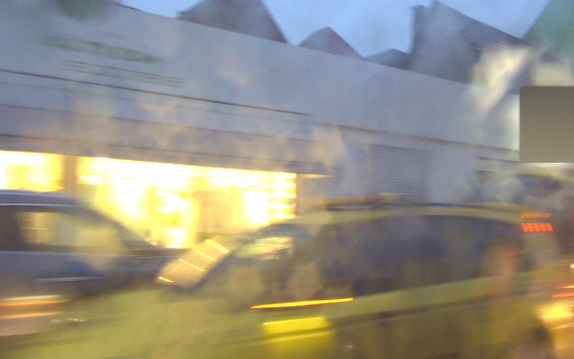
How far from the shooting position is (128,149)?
26.8 feet

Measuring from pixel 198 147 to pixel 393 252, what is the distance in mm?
5652

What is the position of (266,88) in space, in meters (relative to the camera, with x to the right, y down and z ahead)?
(-0.38, -1.72, 10.39)

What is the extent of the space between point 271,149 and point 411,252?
19.1ft

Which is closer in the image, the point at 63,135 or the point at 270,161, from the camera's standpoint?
the point at 63,135

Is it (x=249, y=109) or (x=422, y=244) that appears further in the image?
(x=249, y=109)

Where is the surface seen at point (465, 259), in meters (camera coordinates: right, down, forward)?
(1.39, 0.59, 3.87)

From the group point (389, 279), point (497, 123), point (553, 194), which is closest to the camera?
point (389, 279)

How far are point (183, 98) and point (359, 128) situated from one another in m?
3.97

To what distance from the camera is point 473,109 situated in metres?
13.0

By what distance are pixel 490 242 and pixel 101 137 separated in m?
6.05

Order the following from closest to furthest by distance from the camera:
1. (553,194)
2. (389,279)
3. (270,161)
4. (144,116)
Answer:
(389,279)
(553,194)
(144,116)
(270,161)

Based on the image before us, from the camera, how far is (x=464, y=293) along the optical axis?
3615mm

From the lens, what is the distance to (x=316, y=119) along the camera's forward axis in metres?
10.9

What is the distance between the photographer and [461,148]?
1285 centimetres

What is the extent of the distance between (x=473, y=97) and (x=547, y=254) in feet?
31.2

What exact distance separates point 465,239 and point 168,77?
7.03 meters

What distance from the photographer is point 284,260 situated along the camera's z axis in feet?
10.3

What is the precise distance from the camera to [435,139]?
1247 centimetres

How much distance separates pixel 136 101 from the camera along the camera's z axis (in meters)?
8.57

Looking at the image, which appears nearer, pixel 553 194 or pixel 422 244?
pixel 422 244

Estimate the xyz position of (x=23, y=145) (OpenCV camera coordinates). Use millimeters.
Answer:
(-3611, -439, 7572)

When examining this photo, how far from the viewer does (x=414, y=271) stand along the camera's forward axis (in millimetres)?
3586
